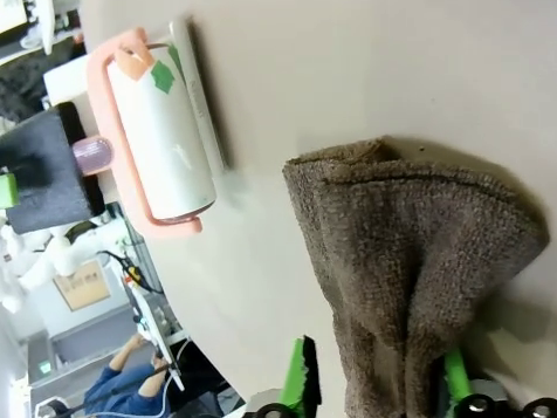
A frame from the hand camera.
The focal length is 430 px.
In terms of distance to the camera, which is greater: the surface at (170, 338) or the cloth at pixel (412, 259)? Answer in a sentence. The farther one is the surface at (170, 338).
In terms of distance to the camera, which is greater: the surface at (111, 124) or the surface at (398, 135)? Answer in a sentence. The farther one is the surface at (111, 124).
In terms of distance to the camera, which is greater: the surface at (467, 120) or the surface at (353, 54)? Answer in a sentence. The farther one is the surface at (353, 54).
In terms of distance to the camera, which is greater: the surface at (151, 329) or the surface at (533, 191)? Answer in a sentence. The farther one is the surface at (151, 329).
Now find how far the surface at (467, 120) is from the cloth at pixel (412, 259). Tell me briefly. approx 4.5 cm
